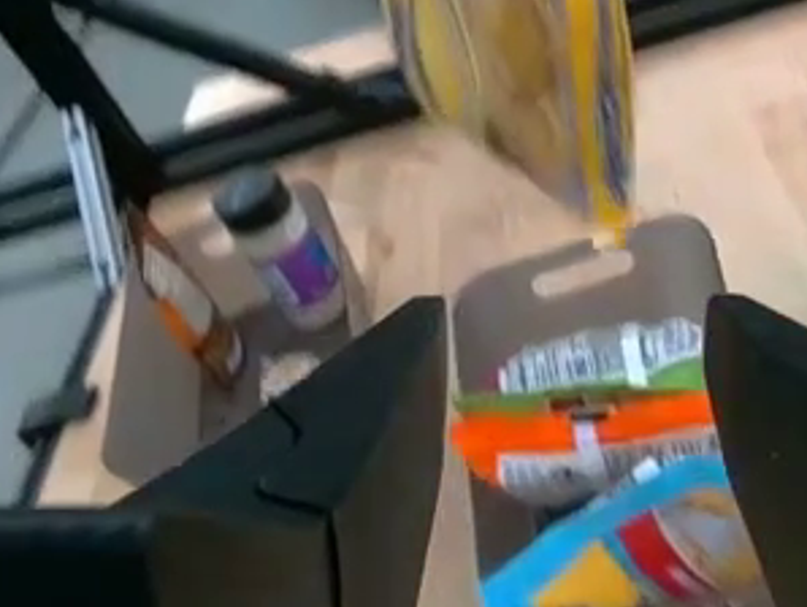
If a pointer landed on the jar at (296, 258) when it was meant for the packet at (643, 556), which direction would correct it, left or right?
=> right
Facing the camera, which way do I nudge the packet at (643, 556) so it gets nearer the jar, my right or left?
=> right
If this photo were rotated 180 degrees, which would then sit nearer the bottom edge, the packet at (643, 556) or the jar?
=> the jar
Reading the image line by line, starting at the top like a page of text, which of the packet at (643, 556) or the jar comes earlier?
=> the jar
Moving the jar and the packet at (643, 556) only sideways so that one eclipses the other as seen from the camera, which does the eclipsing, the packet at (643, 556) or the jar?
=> the packet
